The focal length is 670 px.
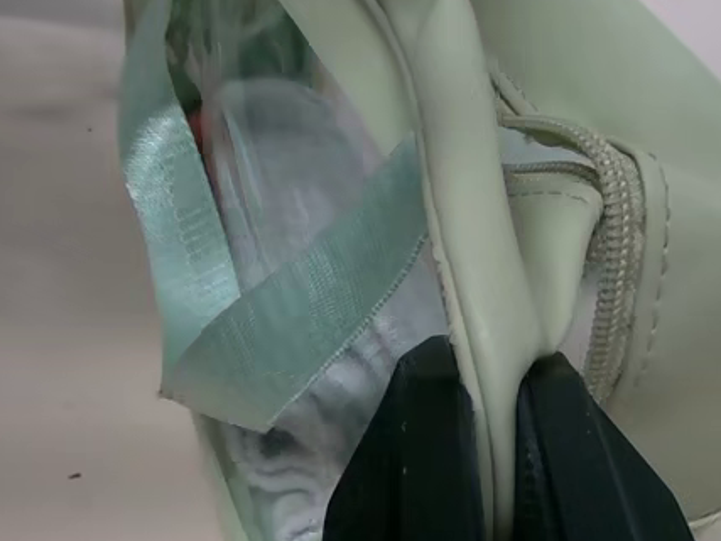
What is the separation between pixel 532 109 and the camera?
111 mm

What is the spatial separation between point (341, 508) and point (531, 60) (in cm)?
8.7

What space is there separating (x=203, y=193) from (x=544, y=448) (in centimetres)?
13.2

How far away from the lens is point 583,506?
0.061 m

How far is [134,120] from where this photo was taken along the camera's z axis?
7.39 inches

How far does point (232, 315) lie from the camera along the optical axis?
118mm

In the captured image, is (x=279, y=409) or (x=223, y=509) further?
(x=223, y=509)

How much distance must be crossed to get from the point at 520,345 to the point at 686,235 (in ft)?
0.118

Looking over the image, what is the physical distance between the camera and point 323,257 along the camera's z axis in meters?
0.111

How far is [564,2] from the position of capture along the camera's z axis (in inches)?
4.74

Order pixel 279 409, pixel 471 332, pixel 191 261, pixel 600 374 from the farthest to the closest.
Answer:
pixel 191 261 → pixel 279 409 → pixel 600 374 → pixel 471 332

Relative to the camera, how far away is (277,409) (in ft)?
0.414

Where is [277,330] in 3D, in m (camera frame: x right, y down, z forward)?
(-0.014, 0.010, 0.118)

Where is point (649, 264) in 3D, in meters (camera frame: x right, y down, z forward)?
(0.041, -0.001, 0.093)

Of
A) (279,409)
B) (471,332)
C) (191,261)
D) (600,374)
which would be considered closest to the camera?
(471,332)

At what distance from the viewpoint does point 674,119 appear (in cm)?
10.4

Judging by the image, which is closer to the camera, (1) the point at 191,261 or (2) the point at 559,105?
(2) the point at 559,105

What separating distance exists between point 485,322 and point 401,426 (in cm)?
1.6

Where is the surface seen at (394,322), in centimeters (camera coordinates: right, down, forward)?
(0.7, 1.0, 12.7)

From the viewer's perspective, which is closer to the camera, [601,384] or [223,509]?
[601,384]

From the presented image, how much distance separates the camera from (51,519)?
0.186 m
